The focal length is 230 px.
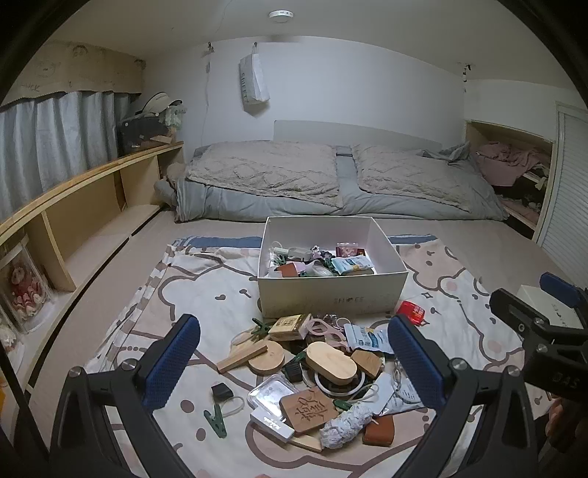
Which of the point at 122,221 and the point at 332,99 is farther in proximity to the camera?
the point at 332,99

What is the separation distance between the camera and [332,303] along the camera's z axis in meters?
0.453

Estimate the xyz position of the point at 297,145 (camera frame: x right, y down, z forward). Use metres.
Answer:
(0.031, -0.568, 1.112)

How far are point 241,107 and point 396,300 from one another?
48.88 inches

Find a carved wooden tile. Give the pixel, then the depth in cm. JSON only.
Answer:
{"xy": [308, 410], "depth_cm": 27.0}

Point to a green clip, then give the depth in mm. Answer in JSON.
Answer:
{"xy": [215, 420], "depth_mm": 257}

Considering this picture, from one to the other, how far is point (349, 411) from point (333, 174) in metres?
0.961

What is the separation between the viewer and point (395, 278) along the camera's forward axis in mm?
423

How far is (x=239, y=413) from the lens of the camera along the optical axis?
0.276 meters

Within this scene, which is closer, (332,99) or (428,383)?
(428,383)

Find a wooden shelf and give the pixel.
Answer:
(85, 206)

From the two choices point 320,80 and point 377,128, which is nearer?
point 320,80

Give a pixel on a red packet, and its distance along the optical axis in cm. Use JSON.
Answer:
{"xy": [412, 312], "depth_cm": 46.0}

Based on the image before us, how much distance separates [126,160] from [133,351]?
2.326ft

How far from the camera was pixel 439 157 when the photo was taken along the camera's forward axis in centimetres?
116.9

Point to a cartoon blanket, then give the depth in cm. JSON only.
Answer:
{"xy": [205, 290], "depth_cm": 52.9}

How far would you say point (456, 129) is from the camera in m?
1.151

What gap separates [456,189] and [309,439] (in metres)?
1.298

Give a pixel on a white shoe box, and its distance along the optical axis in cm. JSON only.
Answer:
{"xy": [330, 293], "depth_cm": 43.7}

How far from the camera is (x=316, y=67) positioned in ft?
3.185

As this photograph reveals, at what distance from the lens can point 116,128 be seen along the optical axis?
2.687 feet

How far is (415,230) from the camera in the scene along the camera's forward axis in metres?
0.873

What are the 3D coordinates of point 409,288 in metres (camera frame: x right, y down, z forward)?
(0.313, 0.098, 0.541)
